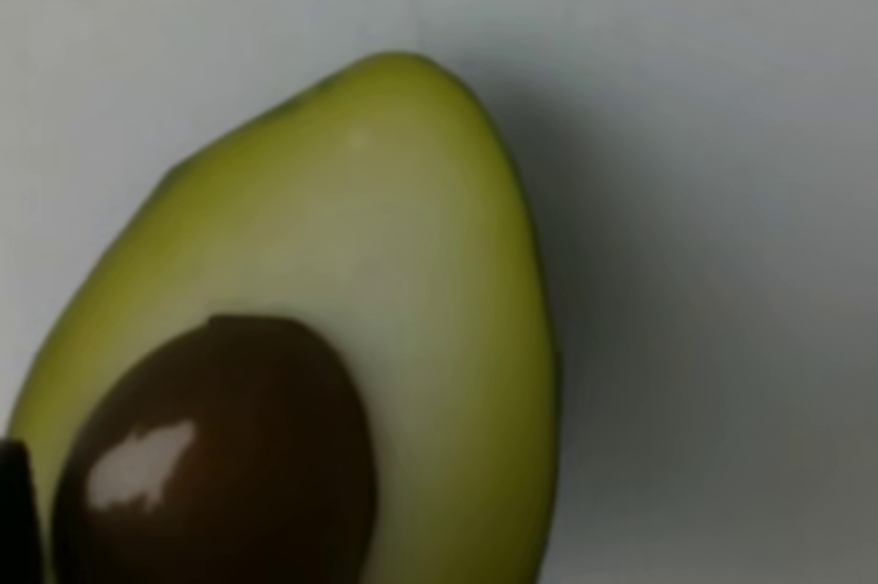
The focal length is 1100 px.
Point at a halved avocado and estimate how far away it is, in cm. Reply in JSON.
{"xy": [323, 280], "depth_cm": 11.0}
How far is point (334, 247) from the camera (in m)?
0.110
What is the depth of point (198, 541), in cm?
10.0
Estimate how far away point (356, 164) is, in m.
0.111
